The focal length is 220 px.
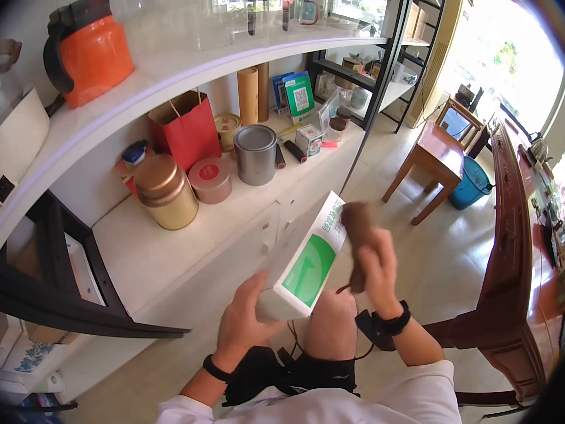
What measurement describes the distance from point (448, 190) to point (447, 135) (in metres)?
0.462

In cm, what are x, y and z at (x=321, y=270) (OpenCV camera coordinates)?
(6.3, 9.1, 32.8)

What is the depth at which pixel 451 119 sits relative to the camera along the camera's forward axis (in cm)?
115.2

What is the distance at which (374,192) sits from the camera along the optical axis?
1136 mm

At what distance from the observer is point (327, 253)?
1.137ft

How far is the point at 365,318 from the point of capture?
33.6 cm

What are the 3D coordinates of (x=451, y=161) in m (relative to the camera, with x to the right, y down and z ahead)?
(1.200, -0.344, 1.153)

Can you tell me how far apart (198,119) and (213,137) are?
3.61 inches

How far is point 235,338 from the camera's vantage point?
320mm

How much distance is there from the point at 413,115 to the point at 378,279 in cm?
173.6

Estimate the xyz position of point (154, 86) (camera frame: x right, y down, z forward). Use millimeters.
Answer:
(-122, -123, 157)

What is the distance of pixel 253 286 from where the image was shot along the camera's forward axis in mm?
316

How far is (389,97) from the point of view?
48.46 inches

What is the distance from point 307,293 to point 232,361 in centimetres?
20.0

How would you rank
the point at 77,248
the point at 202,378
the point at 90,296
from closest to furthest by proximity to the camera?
the point at 202,378 → the point at 90,296 → the point at 77,248

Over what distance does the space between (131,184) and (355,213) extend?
46.2 cm

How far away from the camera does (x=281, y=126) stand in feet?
2.220

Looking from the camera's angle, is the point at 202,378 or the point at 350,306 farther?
the point at 350,306

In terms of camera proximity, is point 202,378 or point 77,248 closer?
point 202,378

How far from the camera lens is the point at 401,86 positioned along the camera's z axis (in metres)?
1.154

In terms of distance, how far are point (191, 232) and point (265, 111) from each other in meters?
0.457

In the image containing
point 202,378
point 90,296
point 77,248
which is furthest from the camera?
point 77,248
